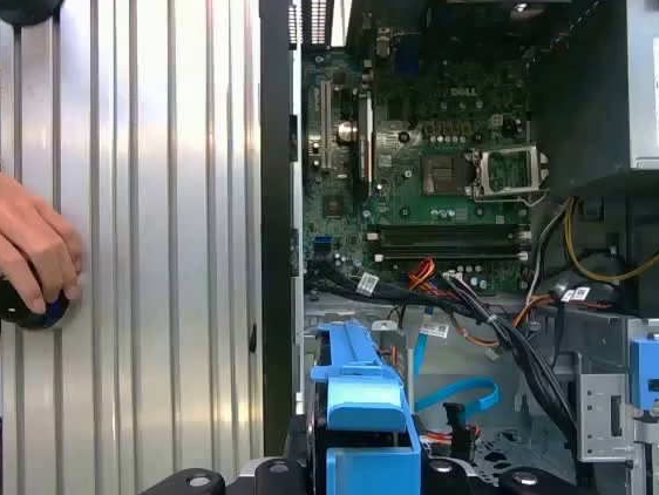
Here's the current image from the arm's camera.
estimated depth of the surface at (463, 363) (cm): 48
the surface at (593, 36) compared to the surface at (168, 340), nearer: surface at (593, 36)
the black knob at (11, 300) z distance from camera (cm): 42
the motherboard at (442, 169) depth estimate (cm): 47
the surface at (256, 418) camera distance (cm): 48
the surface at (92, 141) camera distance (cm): 48
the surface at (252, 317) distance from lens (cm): 48
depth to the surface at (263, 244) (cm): 30
